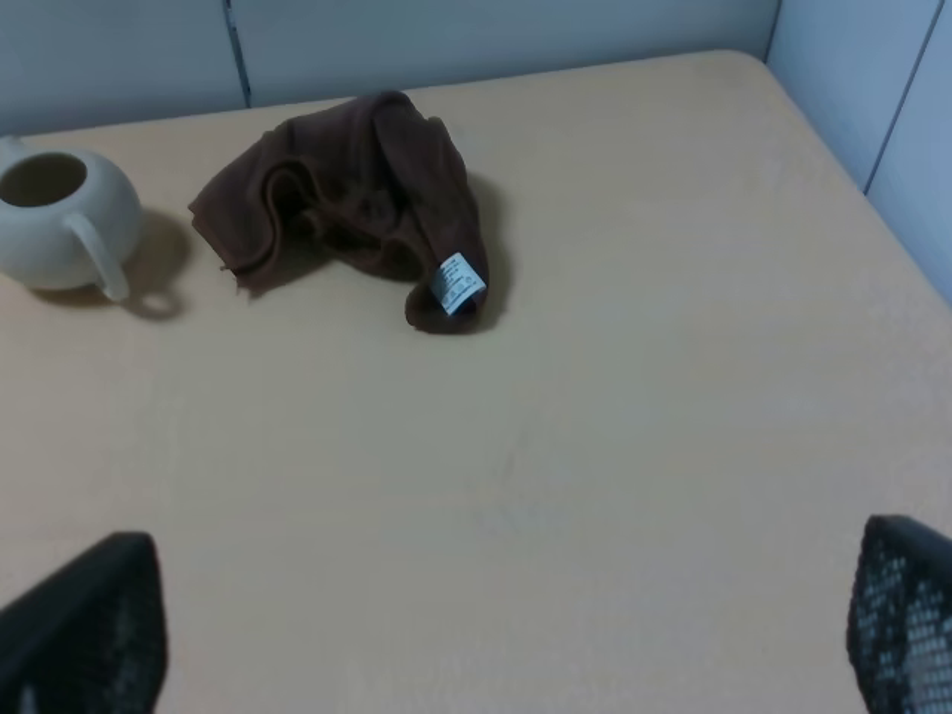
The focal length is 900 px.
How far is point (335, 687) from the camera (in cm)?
37.9
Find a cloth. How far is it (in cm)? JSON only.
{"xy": [350, 201], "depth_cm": 52.3}
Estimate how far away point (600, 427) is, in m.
0.464
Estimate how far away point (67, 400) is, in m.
0.477
